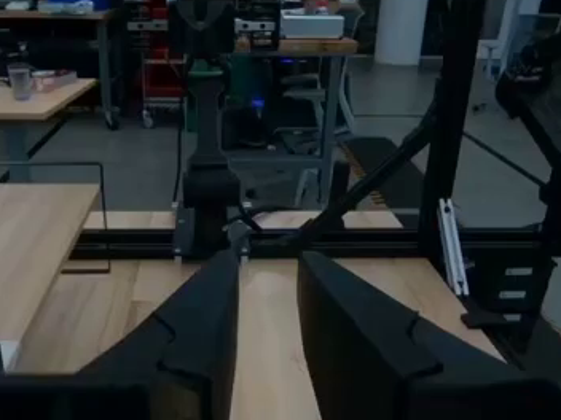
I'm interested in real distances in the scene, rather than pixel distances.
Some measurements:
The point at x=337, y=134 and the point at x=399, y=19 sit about 2.850 metres from each other.
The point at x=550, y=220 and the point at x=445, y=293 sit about 0.268 metres from each other.
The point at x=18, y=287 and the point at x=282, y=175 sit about 2.709 metres from each other.
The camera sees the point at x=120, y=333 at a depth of 0.655 metres.
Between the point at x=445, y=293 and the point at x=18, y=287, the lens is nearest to the point at x=18, y=287.
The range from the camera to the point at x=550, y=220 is 0.921 metres.
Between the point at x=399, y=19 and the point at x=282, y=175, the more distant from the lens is the point at x=399, y=19.
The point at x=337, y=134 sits 2.938 metres from the camera.
